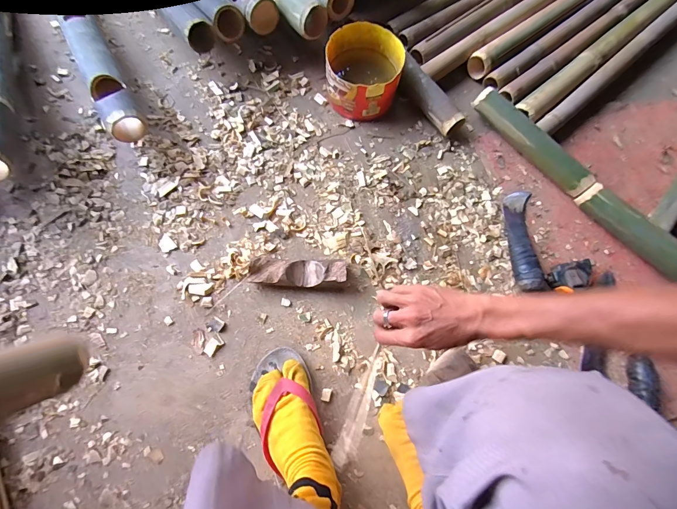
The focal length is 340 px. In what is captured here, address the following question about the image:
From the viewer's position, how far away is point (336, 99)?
66.7cm

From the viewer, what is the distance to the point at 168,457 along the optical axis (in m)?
0.50

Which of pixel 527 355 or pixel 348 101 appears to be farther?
pixel 348 101

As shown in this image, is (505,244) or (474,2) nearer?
(505,244)

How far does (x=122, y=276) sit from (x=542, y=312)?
0.61m

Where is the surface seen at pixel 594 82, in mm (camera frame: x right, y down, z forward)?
(540, -363, 715)

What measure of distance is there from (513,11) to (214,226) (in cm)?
79.4

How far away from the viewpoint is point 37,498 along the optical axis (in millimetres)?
467

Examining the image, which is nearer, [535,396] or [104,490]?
[535,396]

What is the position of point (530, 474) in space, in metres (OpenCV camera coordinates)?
(0.083, 0.094, 0.146)

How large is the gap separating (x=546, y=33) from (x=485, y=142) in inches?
11.69

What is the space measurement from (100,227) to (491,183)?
72.6 cm

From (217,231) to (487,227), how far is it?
49.4cm

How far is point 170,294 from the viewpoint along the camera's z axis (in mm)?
565

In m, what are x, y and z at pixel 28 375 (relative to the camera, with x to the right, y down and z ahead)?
(-0.242, 0.094, 0.264)

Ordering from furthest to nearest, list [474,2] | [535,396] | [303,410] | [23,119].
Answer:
1. [474,2]
2. [23,119]
3. [303,410]
4. [535,396]

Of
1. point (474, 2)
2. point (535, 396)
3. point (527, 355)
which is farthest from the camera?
point (474, 2)

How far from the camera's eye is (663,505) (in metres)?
0.13

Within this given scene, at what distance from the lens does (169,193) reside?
0.61 m

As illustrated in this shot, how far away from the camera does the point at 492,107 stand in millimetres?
657

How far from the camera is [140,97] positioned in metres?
0.67

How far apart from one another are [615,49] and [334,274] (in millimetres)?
804

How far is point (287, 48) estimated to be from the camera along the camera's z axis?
73.8cm
